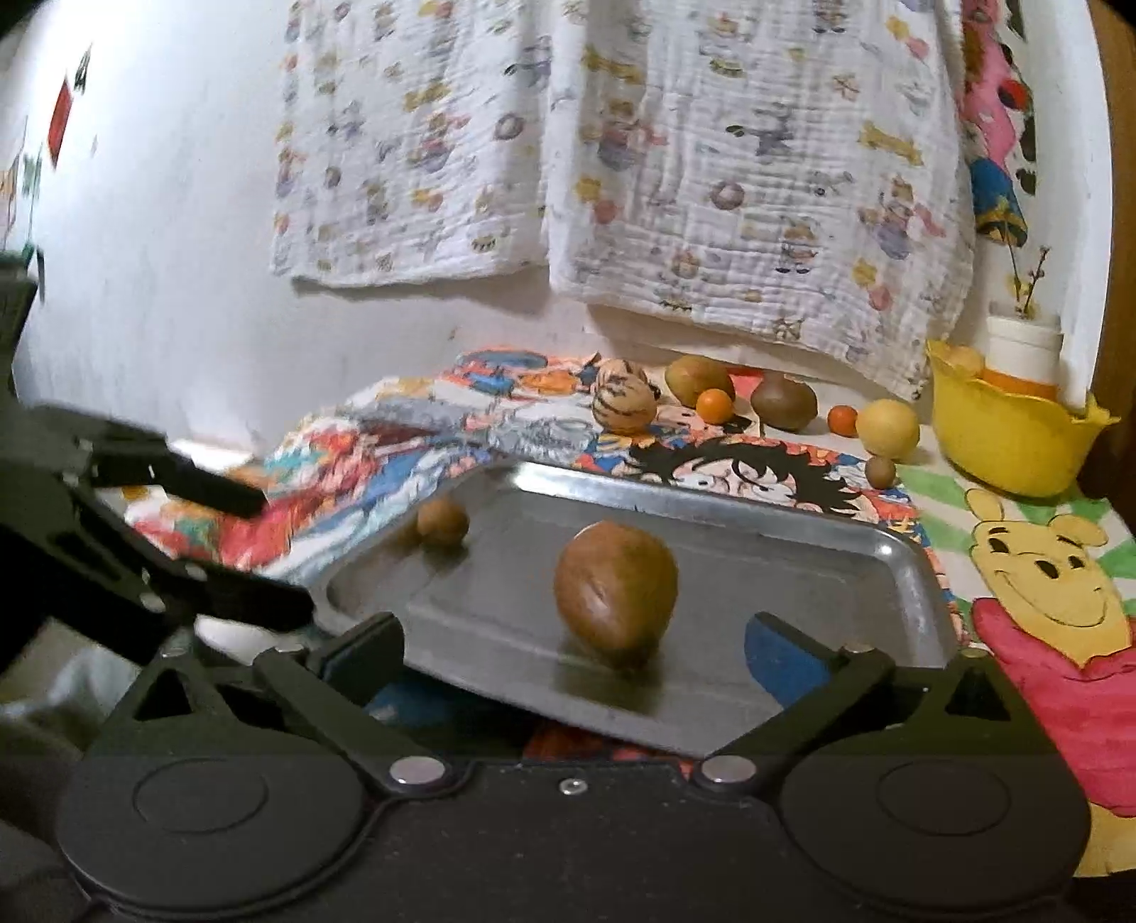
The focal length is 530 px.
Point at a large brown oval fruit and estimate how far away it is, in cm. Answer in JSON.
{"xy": [617, 578], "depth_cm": 19.9}
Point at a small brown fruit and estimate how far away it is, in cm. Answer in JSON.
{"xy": [444, 524], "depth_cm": 29.8}
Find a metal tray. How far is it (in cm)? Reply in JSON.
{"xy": [483, 626], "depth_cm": 24.5}
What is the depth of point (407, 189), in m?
0.614
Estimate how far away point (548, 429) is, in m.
0.460
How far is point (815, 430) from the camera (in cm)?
49.6
